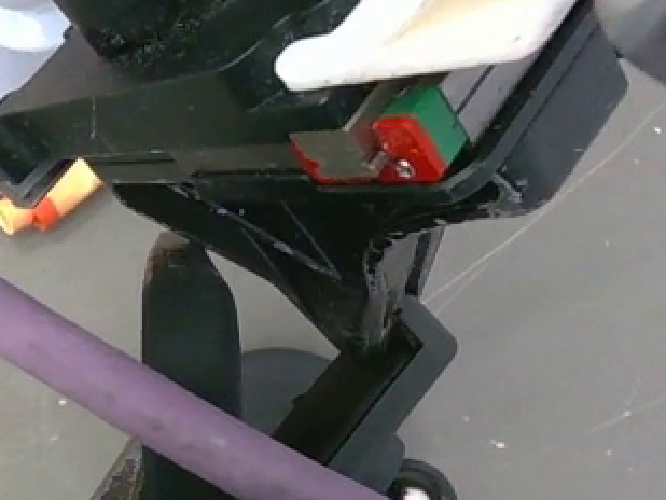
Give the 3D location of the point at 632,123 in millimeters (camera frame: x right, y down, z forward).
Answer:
(147, -61, 446)

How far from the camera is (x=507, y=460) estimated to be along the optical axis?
392 millimetres

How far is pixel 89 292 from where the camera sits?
362 mm

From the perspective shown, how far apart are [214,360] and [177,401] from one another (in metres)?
0.014

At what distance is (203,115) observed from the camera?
9.6cm

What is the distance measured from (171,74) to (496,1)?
0.136ft

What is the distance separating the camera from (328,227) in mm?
153

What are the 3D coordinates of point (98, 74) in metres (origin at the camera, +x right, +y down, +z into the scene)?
(-0.032, -0.024, 0.115)

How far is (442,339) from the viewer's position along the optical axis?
19.5 centimetres

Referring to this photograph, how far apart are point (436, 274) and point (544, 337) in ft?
0.195

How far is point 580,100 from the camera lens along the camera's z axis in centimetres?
9.9

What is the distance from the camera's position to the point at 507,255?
1.359ft

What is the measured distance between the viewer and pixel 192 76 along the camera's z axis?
9.2 centimetres

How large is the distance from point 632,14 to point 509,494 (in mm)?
353

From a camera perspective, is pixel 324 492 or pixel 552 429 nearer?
pixel 324 492

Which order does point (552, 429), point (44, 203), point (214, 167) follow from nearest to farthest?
point (214, 167) → point (44, 203) → point (552, 429)

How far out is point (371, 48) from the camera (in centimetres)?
7.7

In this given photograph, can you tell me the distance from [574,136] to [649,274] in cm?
35.6

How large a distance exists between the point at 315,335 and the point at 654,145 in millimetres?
199

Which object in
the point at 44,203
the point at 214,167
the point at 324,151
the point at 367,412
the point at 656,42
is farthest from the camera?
the point at 44,203

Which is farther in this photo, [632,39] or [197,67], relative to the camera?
[197,67]

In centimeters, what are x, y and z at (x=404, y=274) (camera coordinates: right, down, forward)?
(1.4, 0.5, 17.4)
